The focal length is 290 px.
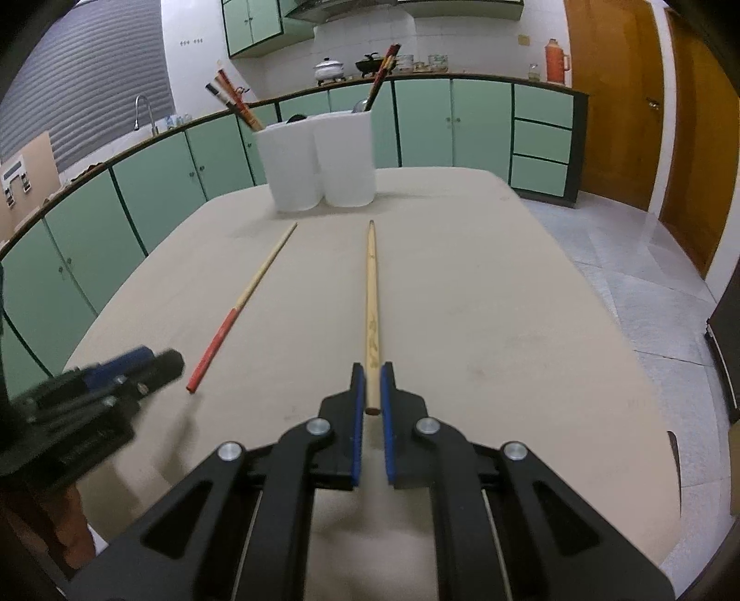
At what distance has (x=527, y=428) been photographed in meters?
0.12

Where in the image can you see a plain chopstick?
[371, 287]

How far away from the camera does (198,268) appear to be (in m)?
0.29

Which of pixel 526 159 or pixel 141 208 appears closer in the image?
pixel 141 208

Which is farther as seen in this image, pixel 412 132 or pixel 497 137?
pixel 412 132

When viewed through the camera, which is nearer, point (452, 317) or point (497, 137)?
point (452, 317)

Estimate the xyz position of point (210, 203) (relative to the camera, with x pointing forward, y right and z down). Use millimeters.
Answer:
(494, -336, -207)

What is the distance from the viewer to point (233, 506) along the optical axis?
0.161 ft

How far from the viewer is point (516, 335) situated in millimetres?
172

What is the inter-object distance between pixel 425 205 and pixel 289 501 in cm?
34.3

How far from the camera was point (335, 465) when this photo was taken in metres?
0.07

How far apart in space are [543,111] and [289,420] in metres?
1.86

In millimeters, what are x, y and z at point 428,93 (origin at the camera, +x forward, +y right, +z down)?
(1358, 343, -1282)

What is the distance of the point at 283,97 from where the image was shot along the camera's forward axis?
167.4 cm

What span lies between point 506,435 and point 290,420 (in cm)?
11.7

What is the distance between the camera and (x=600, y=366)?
0.460ft

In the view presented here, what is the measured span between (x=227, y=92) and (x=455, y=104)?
5.270 ft

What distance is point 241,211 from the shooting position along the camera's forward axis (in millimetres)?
413
